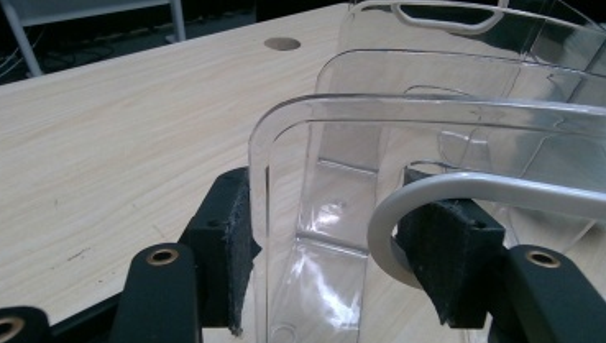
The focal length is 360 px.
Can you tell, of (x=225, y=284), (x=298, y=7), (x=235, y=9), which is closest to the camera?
(x=225, y=284)

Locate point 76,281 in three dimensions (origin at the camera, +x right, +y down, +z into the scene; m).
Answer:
(-0.126, 0.061, 0.195)

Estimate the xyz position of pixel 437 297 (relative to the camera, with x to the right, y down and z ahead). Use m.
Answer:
(0.031, 0.029, 0.081)

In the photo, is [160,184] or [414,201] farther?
[160,184]

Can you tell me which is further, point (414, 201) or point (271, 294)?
point (271, 294)

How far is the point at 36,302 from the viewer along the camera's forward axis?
7.26 inches

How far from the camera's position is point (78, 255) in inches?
8.22

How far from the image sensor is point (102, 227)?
0.23 metres

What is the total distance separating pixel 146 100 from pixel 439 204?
1.093 ft

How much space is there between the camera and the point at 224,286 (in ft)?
0.24

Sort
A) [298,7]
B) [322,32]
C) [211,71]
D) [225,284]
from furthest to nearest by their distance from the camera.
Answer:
1. [298,7]
2. [322,32]
3. [211,71]
4. [225,284]

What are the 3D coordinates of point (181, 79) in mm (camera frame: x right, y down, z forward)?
(-133, -100, 386)

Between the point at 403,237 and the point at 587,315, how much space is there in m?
0.05

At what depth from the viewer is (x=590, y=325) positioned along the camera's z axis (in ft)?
0.16

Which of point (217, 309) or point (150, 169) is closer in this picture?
point (217, 309)

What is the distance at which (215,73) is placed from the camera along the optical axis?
403 mm

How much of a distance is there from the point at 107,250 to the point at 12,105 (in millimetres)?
219

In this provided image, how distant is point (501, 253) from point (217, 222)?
0.06m

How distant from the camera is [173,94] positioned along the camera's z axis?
1.183 feet

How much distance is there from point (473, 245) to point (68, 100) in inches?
15.11

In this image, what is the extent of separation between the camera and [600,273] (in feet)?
0.72

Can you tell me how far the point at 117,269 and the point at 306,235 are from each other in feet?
0.37

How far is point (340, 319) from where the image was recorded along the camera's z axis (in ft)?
0.62
